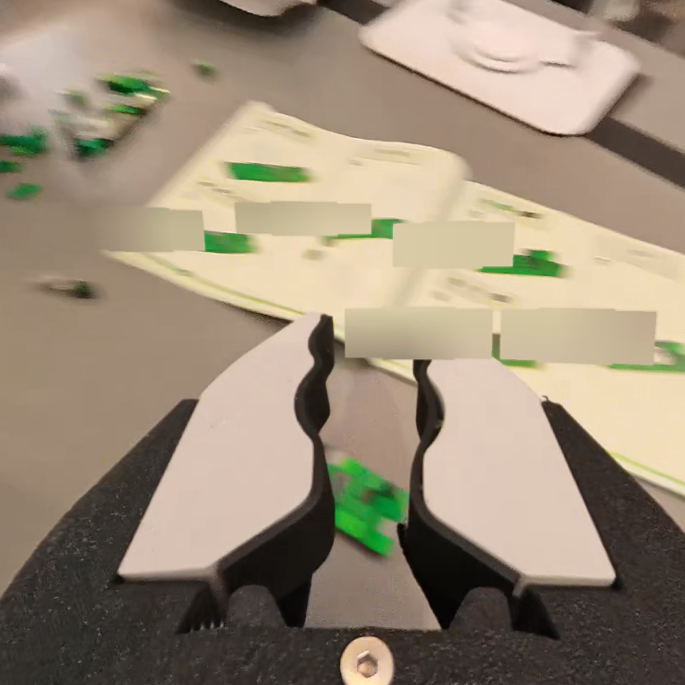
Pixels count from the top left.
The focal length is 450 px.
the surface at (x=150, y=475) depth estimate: 7.8 centimeters.
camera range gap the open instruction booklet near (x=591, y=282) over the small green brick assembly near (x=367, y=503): 7.3 centimeters.
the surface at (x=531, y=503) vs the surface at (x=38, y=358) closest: The surface at (x=531, y=503).
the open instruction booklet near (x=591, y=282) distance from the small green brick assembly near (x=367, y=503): 21.1 centimeters.
